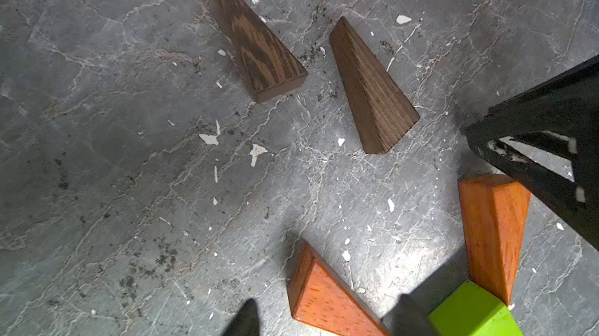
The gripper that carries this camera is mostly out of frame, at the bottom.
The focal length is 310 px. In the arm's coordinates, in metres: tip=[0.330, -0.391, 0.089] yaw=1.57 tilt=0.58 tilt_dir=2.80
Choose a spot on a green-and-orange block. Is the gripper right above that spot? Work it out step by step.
Green-and-orange block: pixel (479, 334)
Where the gripper would land: (308, 275)
Error right in the picture ≈ 0.085 m
Error up in the picture ≈ -0.033 m
Picture right, in the arm's axes = (cos(yaw), sin(yaw)) = (cos(1.57), sin(1.57)) = (0.001, 1.000)
Picture up, in the arm's axes = (-sin(yaw), cos(yaw)) = (-1.000, 0.001)
Move = error right × picture right + error up × picture up = 0.085 × (0.001, 1.000) + (-0.033) × (-1.000, 0.001) = (0.033, 0.085) m
New position = tip + move = (0.330, -0.391) + (0.033, 0.085) = (0.363, -0.306) m
Length of the move = √(0.033² + 0.085²) = 0.091 m
Lined up (within 0.02 m)? 0.091 ≥ 0.02, so no
